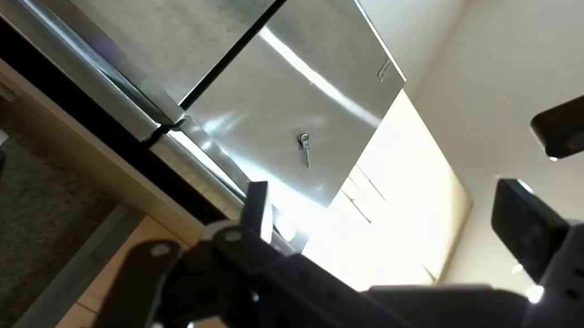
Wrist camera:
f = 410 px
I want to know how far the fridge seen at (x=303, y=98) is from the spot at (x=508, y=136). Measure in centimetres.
Approximately 150.9 cm.
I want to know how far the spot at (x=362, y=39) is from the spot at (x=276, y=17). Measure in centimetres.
Approximately 37.1 cm.
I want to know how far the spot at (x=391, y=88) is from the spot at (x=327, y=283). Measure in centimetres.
Approximately 146.6 cm.
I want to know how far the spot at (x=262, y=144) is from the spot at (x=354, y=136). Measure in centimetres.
Approximately 39.2 cm.
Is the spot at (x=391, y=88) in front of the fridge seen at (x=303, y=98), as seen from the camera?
nope
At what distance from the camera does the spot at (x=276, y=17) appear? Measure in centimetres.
107.3 cm.
